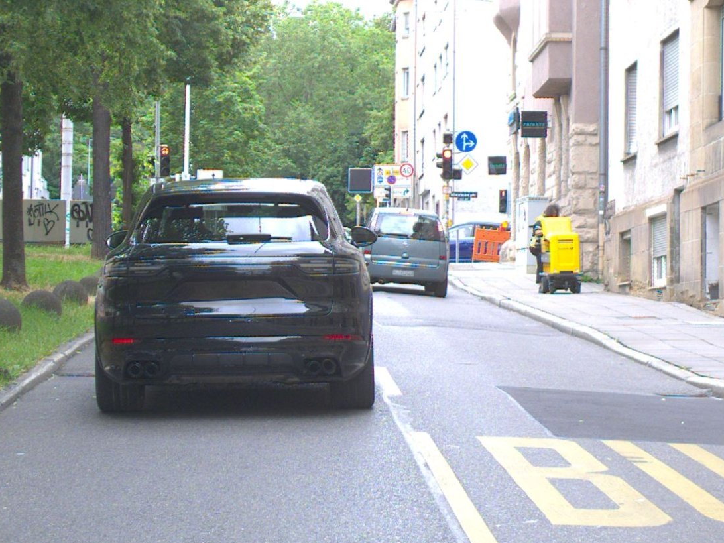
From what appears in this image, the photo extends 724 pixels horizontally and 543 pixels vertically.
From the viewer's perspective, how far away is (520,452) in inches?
547

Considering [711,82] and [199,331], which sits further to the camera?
[711,82]

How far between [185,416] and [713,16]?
20824 millimetres

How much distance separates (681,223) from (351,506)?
27.0 metres

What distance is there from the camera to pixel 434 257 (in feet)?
136

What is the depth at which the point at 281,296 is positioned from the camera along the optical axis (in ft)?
49.7

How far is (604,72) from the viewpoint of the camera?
48.9 meters

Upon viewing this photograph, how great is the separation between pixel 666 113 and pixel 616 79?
371 inches

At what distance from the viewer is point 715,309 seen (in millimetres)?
33515

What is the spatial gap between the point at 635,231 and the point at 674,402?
24.6 meters

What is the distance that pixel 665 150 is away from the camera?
39.5m

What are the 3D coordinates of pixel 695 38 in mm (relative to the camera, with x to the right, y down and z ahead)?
(5454, -3776, 37192)

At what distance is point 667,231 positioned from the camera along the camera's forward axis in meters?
38.8

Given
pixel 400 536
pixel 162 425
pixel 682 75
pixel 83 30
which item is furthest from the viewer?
pixel 682 75

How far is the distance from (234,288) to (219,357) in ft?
1.54

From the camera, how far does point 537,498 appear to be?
11.7m

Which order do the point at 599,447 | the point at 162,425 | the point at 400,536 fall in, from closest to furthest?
1. the point at 400,536
2. the point at 599,447
3. the point at 162,425

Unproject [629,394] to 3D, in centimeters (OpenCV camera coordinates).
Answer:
(224, 103, 1913)

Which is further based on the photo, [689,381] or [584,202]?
[584,202]

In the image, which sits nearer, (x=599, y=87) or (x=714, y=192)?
(x=714, y=192)

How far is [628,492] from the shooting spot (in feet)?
39.8

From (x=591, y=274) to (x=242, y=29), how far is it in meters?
9.17

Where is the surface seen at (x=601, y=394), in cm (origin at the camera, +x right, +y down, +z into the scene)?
(199, 102, 1892)
